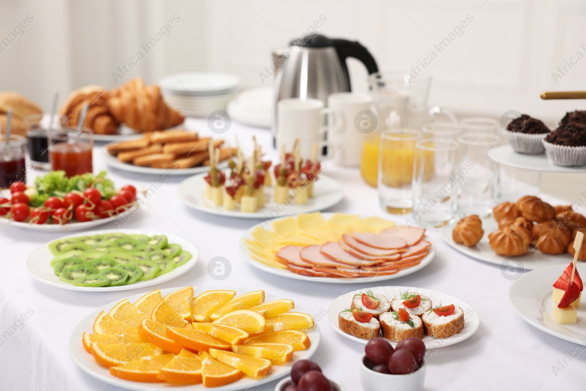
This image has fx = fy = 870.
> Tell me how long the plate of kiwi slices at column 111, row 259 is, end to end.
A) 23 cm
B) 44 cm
A
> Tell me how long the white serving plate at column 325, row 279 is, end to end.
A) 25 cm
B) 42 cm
A
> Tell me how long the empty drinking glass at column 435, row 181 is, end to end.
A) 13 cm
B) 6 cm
A
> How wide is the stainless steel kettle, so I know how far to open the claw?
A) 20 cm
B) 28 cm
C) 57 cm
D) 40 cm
A
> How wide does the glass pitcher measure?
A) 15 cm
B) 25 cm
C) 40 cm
A
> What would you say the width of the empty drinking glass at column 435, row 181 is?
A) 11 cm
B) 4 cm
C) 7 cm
C
